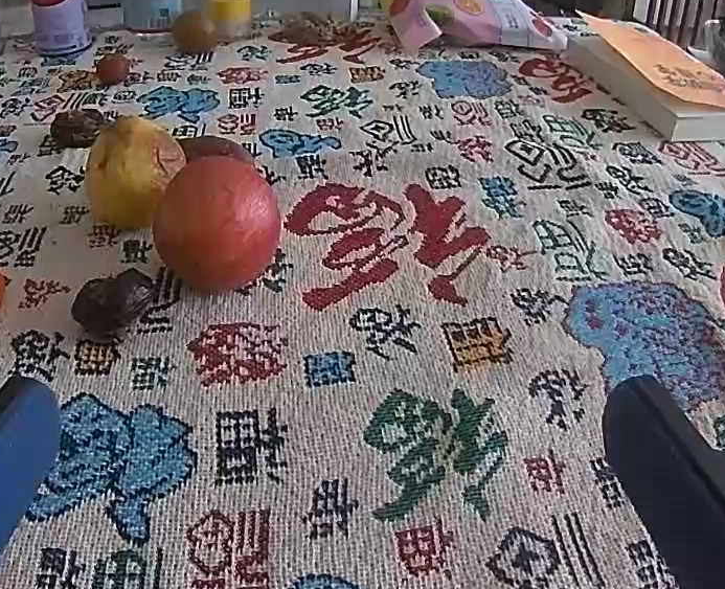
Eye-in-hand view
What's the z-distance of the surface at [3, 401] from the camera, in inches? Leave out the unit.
3.7
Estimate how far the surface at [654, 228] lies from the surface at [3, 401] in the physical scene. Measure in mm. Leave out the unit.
402
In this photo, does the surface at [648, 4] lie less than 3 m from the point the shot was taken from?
yep
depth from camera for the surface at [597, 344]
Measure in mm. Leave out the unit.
317
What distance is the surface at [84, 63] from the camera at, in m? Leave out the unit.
0.587
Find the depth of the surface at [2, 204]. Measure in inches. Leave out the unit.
15.4
